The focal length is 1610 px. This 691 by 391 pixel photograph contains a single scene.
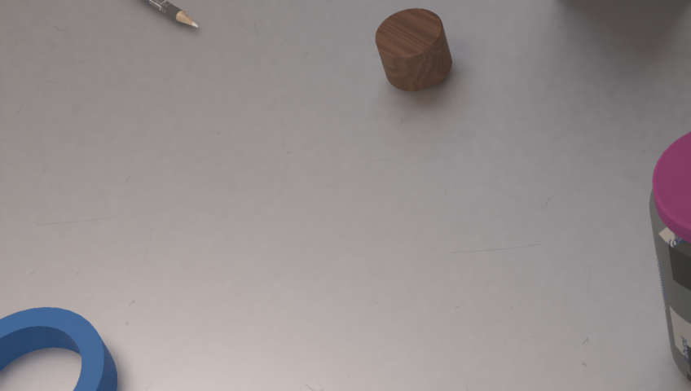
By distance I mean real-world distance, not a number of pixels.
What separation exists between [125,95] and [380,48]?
20.3 cm

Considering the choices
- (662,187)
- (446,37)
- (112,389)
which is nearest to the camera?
(662,187)

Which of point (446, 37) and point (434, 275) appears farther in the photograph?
point (446, 37)

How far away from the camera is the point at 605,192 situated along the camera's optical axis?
100.2cm

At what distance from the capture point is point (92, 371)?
0.977m

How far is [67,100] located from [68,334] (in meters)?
0.238

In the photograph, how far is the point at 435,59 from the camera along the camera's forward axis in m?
1.082

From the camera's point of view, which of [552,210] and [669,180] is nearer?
[669,180]

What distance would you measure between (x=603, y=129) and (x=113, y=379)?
348 mm

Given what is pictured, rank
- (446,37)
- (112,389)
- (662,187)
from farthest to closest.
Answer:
(446,37) → (112,389) → (662,187)

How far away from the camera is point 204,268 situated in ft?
3.415

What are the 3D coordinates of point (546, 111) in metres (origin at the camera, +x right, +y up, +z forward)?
(0.132, 0.055, 1.058)

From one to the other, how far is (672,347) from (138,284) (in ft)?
1.155

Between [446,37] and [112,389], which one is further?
[446,37]

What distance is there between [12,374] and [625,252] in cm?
39.2

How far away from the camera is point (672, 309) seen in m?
0.853

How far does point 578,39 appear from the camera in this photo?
1093mm

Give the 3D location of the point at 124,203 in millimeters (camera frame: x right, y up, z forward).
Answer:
(-151, -5, 1096)

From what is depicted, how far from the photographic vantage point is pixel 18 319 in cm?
101.8

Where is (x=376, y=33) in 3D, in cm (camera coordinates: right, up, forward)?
(2.1, 11.0, 109.4)

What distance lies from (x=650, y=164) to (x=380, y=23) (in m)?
0.242

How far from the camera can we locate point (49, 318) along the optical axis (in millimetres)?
1012

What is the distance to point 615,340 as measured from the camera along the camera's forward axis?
0.930 meters
